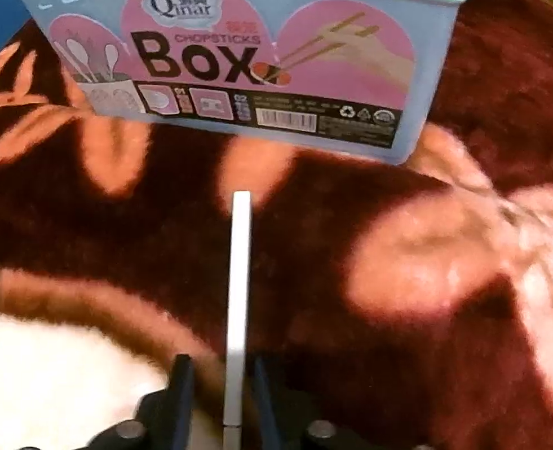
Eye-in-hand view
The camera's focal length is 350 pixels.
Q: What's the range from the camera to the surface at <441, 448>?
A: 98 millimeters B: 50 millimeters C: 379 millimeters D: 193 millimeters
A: A
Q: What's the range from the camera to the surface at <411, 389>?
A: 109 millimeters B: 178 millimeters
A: A
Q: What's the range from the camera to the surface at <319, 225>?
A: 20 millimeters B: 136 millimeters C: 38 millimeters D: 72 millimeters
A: B
